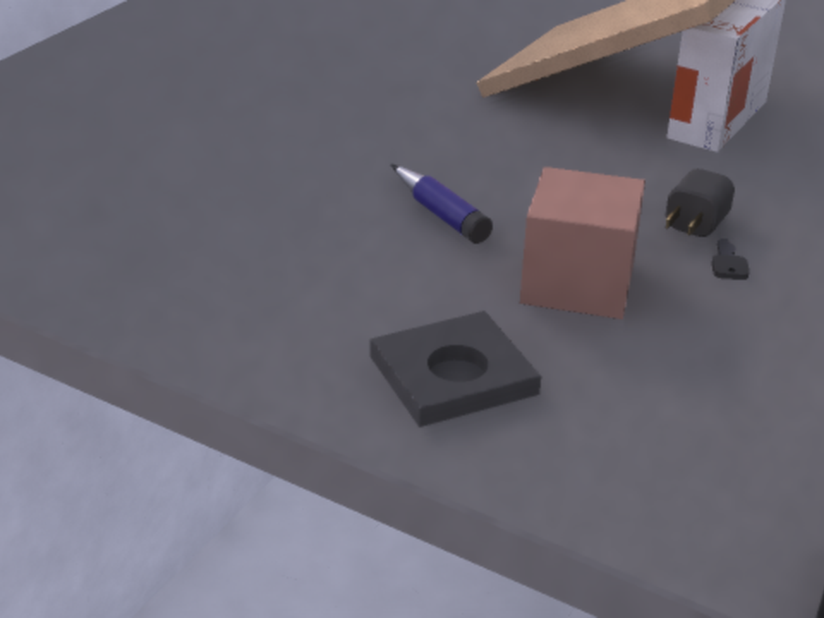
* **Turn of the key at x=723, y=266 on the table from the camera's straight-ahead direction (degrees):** 5
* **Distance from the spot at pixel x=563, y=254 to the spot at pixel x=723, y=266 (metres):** 0.102
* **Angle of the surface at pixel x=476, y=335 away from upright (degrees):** 90
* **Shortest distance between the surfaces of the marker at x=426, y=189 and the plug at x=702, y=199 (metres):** 0.092
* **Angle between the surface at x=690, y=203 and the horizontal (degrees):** 88
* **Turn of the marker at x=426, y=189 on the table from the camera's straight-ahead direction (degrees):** 35
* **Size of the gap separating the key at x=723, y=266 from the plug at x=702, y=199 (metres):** 0.006
